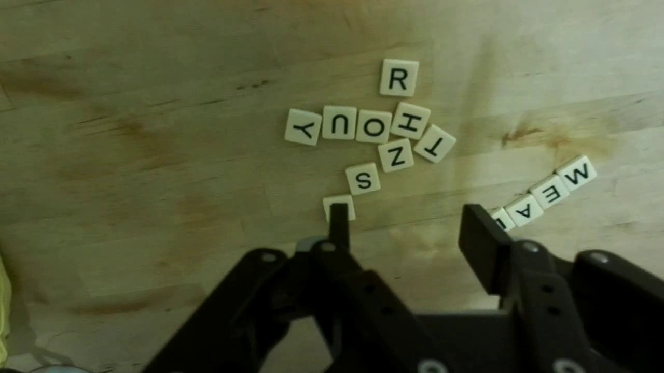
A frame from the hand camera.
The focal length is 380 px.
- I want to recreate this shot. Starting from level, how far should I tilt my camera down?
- about 61°
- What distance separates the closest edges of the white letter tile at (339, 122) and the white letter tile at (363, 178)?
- about 1.9cm
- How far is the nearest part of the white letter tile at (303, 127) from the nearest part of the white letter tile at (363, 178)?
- about 2.7cm
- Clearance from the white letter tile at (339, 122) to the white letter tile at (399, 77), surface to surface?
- about 1.6cm
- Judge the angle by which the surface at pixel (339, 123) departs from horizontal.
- about 2°
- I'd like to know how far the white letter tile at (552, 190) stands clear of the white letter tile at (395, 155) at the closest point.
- about 8.1cm
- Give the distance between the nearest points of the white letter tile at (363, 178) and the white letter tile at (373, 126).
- about 1.5cm
